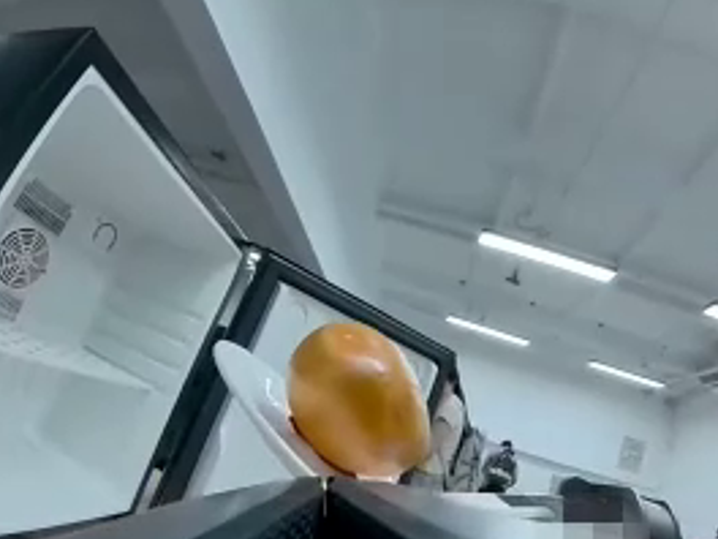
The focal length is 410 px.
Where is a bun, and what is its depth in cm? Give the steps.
Pixel: (354, 393)
Opposite edges: (289, 400), (425, 400)
Span in pixels = 425 - 289 = 136 px
Physical span ≈ 7.0 cm
Depth = focal length × physical span / span in pixels = 410 × 7.0 / 136 = 21.1 cm
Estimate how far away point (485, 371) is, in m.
6.380
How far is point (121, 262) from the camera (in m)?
0.655
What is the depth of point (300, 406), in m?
0.201
